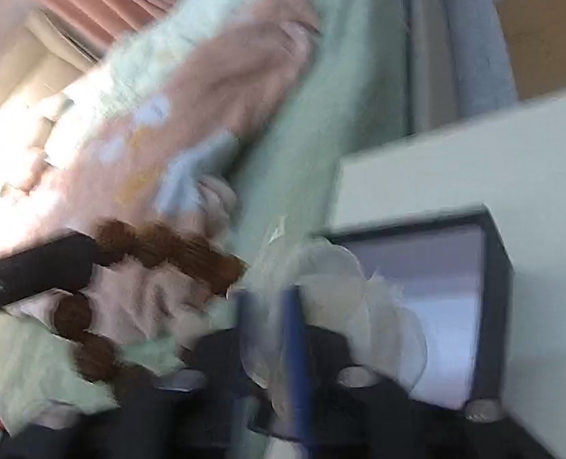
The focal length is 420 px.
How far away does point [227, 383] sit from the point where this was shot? The depth is 8.9 centimeters.
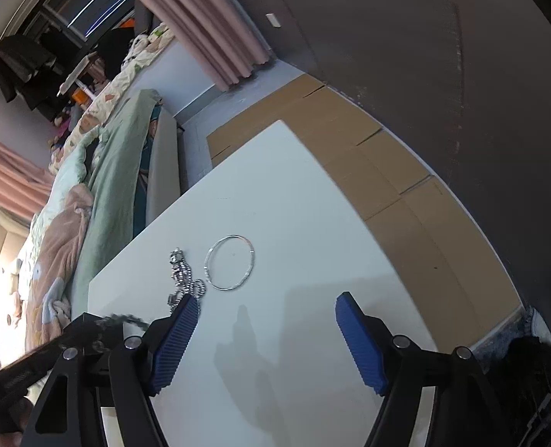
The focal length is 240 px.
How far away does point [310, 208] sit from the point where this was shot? The depth is 18.7 centimeters.
